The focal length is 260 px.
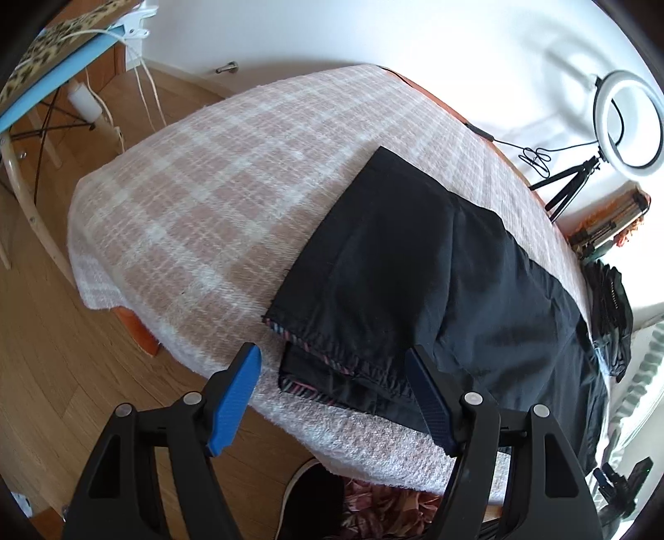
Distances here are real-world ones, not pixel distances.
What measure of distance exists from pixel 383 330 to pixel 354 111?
24.4 cm

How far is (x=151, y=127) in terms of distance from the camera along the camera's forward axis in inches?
20.27

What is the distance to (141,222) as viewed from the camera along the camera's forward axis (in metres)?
0.121

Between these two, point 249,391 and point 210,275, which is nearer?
point 249,391

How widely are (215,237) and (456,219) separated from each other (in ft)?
0.602

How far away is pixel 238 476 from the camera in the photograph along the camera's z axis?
352 mm

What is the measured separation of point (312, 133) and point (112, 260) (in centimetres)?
18.5

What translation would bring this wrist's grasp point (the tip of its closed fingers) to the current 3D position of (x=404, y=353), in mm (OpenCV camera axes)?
(40, 4, -3)

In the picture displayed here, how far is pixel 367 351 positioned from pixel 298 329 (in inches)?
1.41

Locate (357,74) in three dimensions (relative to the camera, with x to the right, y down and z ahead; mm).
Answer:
(45, -332, 312)

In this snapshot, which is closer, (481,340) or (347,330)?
(347,330)

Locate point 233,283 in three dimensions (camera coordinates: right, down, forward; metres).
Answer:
(-0.051, 0.002, 0.128)

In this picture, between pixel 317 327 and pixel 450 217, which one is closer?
pixel 317 327

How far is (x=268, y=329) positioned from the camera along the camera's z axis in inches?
4.90

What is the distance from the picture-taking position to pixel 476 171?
0.297 meters

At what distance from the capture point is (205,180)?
0.477ft

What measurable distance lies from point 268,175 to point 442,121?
1.149 feet

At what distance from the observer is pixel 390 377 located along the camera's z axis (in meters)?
0.118

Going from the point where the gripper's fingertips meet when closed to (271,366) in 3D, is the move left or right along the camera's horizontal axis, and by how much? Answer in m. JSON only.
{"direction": "left", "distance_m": 0.029}

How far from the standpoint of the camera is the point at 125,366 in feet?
1.125

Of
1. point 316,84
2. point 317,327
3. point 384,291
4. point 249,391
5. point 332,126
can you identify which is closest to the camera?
point 249,391

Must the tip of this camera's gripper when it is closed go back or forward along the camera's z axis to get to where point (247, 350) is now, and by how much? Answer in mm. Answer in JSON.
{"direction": "back", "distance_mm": 31}

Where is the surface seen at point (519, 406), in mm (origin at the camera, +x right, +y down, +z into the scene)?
(153, 102, 144)

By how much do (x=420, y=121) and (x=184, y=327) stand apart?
1.221 feet

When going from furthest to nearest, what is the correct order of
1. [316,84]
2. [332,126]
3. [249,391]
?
[316,84], [332,126], [249,391]

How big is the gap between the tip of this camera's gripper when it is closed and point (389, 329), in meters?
0.033

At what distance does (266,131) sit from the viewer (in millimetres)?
183
